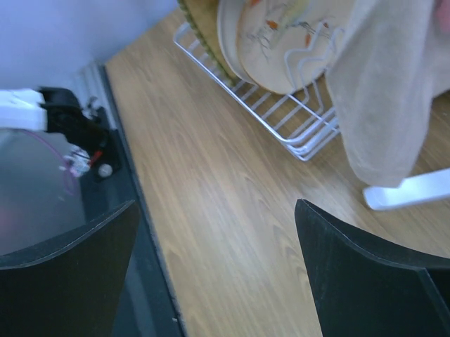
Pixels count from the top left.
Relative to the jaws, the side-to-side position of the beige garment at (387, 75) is 10 cm right.
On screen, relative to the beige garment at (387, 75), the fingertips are lower.
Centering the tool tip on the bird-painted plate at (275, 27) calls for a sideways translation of 8 cm right.
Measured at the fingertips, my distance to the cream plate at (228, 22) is 29 cm.
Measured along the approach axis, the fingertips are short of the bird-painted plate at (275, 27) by 31 cm.
